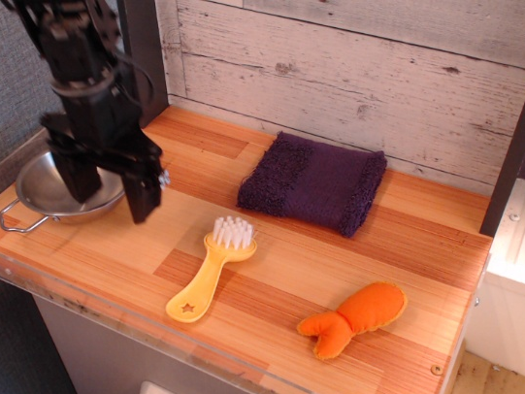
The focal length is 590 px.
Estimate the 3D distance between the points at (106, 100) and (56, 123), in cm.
5.8
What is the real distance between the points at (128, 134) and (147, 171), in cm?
2.9
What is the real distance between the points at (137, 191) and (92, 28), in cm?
11.0
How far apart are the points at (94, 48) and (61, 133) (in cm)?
7.9
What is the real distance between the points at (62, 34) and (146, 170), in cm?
10.1
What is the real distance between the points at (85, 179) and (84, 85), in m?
0.103
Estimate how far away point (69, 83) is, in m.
0.371
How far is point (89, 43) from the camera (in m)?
0.353
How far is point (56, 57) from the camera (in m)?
0.358
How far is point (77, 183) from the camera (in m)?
0.449
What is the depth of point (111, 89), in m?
0.387
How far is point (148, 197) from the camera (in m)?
0.437
